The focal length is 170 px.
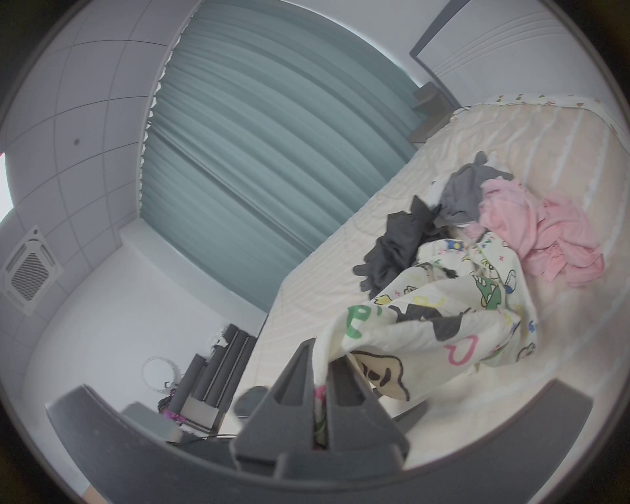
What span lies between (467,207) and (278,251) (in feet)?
5.789

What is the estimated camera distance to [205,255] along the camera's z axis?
2.230 metres

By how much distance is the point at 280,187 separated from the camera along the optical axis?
145.3 centimetres

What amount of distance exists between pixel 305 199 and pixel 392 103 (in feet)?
3.544

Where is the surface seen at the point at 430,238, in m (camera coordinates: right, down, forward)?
(0.268, -0.032, 0.342)

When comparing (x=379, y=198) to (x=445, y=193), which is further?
(x=379, y=198)

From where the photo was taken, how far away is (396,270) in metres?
0.342

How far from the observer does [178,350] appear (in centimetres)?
180.7

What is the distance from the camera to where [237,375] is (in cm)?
189.0

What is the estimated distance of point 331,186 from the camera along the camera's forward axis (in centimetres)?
137.1

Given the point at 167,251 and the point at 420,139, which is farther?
the point at 167,251

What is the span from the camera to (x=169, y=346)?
175.5cm

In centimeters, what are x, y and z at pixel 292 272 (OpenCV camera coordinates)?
(-21.3, 19.2, 159.9)

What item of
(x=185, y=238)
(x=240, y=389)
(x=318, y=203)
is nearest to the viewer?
(x=240, y=389)

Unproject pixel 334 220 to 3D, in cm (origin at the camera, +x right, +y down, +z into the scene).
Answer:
(18.7, -29.5, 154.3)

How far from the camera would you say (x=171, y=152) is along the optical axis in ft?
4.484

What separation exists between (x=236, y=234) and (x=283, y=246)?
23.33 inches

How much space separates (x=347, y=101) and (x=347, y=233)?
0.993 metres

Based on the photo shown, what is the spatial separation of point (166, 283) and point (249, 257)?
1547 millimetres

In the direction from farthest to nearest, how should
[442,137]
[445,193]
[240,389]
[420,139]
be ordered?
[420,139] > [240,389] > [442,137] > [445,193]

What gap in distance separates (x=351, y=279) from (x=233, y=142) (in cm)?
151.9

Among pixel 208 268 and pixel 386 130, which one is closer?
pixel 386 130

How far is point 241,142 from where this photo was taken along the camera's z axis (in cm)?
125.6
